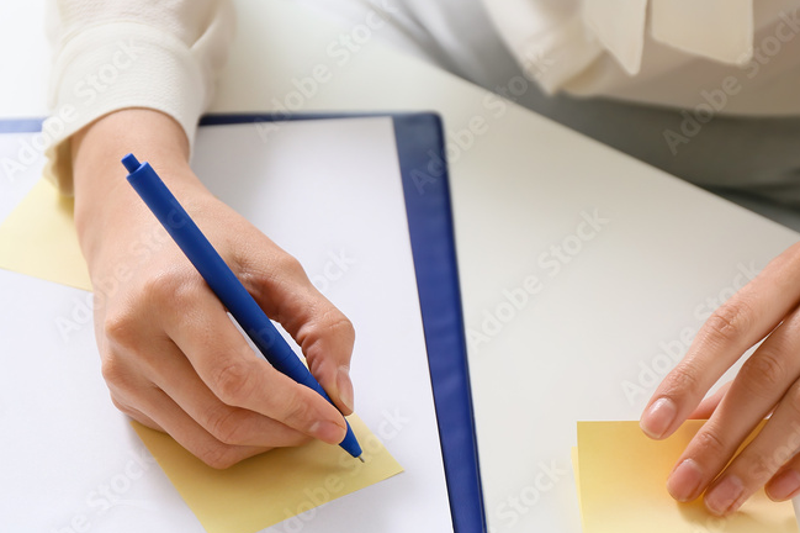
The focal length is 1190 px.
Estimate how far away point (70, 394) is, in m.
0.446
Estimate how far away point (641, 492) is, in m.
0.426
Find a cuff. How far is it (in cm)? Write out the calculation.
Location: (118, 85)
Edge pixels: (42, 122), (194, 49)
Size in the image = √((194 − 42)² + (122 − 49)²) = 169 px
True size ≈ 7.2 cm
Distance from the camera = focal length × true size ÷ size in the image = 1190 × 7.2 ÷ 169 = 50.7 cm
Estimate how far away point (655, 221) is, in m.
0.514
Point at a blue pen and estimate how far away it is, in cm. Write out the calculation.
Location: (224, 281)
Edge pixels: (126, 158), (360, 454)
Size in the image = √((360 − 126)² + (454 − 158)²) = 377 px
True size ≈ 12.8 cm
Distance from the camera = focal length × true size ÷ size in the image = 1190 × 12.8 ÷ 377 = 40.4 cm
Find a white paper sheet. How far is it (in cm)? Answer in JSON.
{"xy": [70, 464], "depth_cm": 42.5}
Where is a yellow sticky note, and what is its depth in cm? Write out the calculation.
Location: (268, 481)
Edge pixels: (176, 489), (401, 469)
Size in the image = √((401 − 176)² + (489 − 469)²) = 226 px
True size ≈ 8.0 cm
Distance from the camera = focal length × true size ÷ size in the image = 1190 × 8.0 ÷ 226 = 42.1 cm
